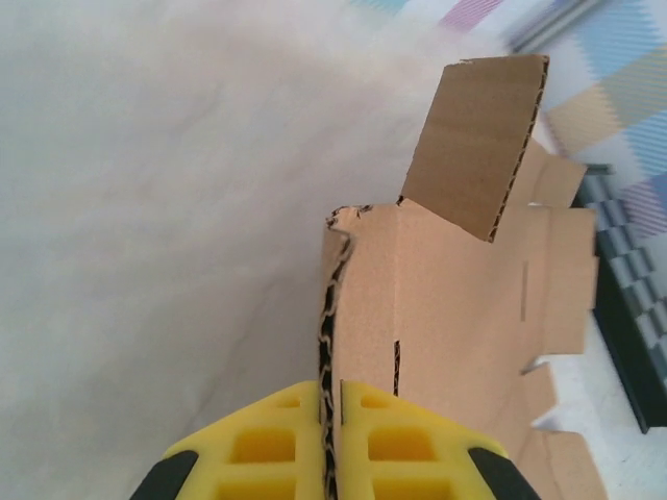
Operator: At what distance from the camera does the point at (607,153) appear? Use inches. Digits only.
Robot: 26.3
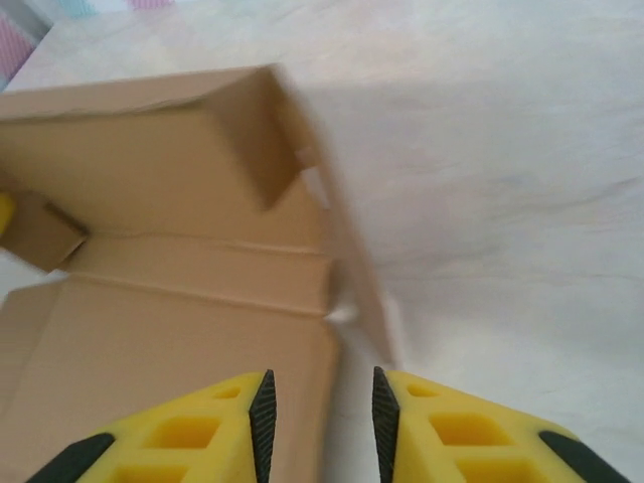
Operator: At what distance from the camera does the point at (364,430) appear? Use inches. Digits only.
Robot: 9.7
